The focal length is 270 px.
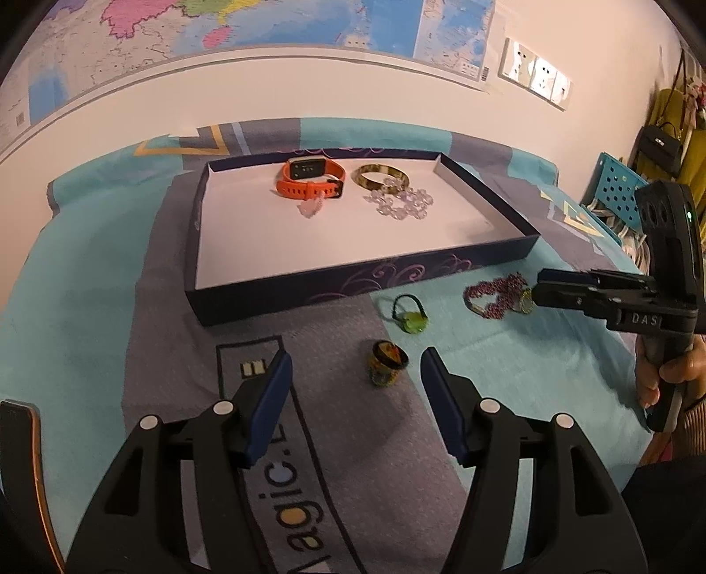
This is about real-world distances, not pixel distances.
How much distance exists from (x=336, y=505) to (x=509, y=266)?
23.4cm

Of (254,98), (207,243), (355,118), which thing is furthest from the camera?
(355,118)

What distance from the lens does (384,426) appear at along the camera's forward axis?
123 mm

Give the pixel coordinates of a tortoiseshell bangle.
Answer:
(382, 179)

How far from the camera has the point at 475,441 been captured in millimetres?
63

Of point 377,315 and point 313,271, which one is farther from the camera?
point 377,315

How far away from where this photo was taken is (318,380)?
0.136 m

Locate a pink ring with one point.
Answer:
(311,208)

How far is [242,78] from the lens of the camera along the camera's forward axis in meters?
0.255

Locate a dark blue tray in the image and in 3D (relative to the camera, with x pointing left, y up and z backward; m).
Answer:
(309, 292), at (0.027, -0.004, -0.156)

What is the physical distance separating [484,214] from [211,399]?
31.1 cm

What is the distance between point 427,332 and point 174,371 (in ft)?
0.507

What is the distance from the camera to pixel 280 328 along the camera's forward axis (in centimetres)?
15.4

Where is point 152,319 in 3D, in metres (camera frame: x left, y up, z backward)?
(0.132, -0.022, -0.139)

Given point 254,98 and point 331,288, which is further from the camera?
point 254,98

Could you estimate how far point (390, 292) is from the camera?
0.184 meters

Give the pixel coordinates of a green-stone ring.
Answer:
[411, 316]

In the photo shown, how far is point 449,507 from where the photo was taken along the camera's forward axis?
93 mm

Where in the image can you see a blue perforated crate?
(618,186)

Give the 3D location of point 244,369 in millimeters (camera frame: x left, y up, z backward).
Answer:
(60, -45, -132)

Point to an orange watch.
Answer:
(309,177)

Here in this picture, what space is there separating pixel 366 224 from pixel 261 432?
0.192m

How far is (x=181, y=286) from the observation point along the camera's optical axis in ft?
0.525
